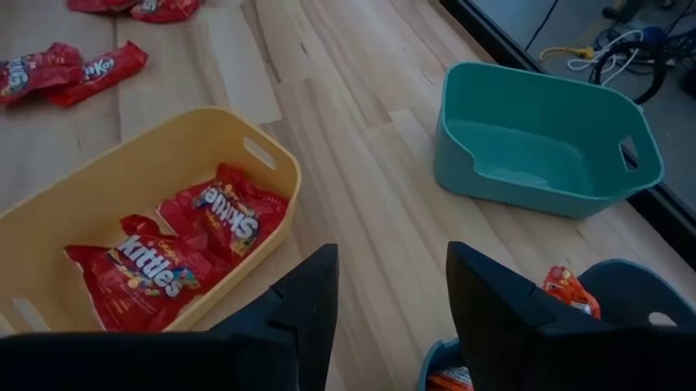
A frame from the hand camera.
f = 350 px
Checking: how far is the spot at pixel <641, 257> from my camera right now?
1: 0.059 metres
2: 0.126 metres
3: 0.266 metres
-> 3
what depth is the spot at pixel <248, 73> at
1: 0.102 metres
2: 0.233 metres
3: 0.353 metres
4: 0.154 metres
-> 3
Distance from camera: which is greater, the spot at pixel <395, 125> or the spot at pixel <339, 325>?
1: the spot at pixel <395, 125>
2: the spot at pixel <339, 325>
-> 1
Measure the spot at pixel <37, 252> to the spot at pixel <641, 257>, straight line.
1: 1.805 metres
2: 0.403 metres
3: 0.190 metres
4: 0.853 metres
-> 2
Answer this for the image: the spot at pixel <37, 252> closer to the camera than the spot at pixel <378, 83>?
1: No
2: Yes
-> 2
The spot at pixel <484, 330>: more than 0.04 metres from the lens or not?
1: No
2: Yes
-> 2
